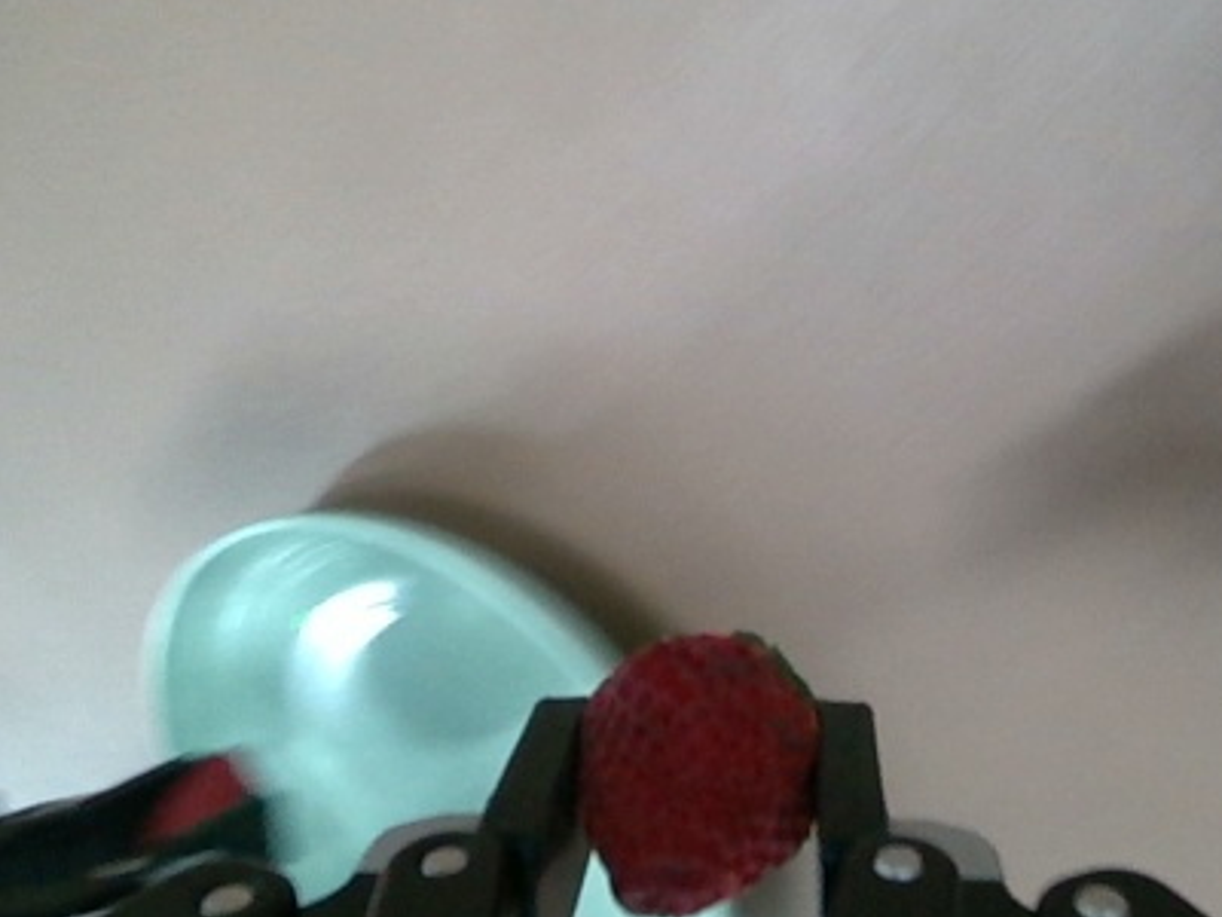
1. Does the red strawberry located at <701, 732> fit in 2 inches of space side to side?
yes
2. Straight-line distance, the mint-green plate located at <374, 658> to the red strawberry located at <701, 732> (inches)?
8.9
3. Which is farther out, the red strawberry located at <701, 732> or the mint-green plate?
mint-green plate
